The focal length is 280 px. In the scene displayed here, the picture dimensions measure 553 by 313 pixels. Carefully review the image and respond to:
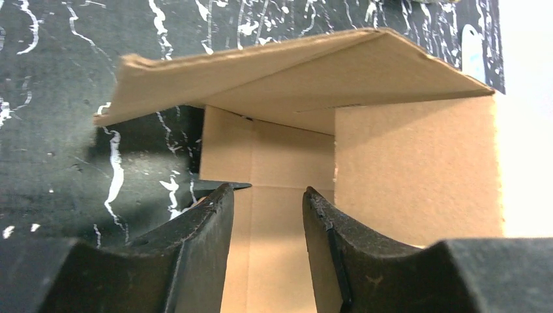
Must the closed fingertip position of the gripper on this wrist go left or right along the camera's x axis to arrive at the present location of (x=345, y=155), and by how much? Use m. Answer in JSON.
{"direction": "right", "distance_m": 0.034}

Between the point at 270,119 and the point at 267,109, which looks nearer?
the point at 267,109

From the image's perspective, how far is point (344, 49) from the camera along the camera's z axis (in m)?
0.08

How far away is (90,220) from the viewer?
181 millimetres

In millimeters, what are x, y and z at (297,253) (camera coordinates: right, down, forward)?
(25, 90, 269)

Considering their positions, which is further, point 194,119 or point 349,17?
point 349,17

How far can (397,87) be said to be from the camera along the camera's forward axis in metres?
0.10

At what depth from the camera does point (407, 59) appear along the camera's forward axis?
0.275 feet

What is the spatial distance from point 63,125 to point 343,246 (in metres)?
0.19

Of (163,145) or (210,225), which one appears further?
(163,145)

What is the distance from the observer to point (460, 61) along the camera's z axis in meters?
0.50

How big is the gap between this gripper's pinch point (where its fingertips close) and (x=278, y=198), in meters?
0.11

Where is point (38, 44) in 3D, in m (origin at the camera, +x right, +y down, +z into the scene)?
(-0.144, -0.071, 0.172)

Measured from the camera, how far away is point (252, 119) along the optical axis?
24.5 centimetres

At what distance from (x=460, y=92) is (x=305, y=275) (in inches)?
8.77

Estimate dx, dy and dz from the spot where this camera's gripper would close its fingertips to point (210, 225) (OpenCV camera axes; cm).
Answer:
(-1.9, 0.5, -5.2)

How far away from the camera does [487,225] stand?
95 mm

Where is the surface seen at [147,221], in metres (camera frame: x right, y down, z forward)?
(-0.088, 0.044, 0.200)

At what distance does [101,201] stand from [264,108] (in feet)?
0.41

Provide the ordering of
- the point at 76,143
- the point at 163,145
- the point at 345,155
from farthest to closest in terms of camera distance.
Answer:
the point at 163,145 > the point at 76,143 > the point at 345,155

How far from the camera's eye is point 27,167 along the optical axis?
166 mm

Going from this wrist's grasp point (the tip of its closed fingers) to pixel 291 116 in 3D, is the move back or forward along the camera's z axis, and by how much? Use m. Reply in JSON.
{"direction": "forward", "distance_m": 0.062}

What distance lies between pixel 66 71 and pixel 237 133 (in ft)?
0.40

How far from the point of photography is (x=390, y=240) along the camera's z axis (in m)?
0.08

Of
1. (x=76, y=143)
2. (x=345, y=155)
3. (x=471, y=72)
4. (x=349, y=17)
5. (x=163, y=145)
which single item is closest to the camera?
(x=345, y=155)

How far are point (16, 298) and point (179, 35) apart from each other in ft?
0.74

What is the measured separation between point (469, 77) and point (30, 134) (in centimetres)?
22.4
